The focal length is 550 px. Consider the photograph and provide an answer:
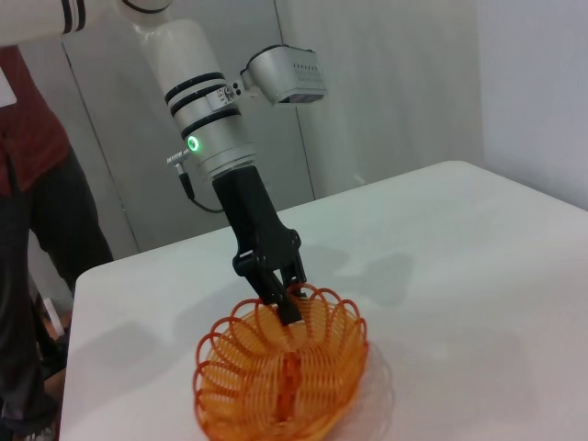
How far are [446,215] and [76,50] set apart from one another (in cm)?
146.5

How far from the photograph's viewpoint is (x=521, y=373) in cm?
46.1

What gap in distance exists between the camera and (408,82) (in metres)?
1.096

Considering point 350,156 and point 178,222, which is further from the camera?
point 178,222

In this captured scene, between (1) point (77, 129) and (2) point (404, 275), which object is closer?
(2) point (404, 275)

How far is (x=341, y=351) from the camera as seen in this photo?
1.527 feet

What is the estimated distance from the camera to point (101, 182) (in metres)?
1.992

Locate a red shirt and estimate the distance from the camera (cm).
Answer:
(28, 183), 120.3 cm

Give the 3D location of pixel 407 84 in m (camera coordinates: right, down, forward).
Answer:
(0.212, -0.273, 1.101)

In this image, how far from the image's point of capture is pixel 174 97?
1.500 feet

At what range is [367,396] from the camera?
464 millimetres

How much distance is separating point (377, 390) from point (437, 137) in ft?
2.223

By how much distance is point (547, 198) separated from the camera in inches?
29.15

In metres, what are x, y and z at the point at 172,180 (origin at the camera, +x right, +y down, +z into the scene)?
(-0.471, -0.154, 2.055)

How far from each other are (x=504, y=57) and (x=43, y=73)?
150.1 cm

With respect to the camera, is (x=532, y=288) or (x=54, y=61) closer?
(x=532, y=288)

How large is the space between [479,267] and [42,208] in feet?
3.392

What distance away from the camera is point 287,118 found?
2075mm
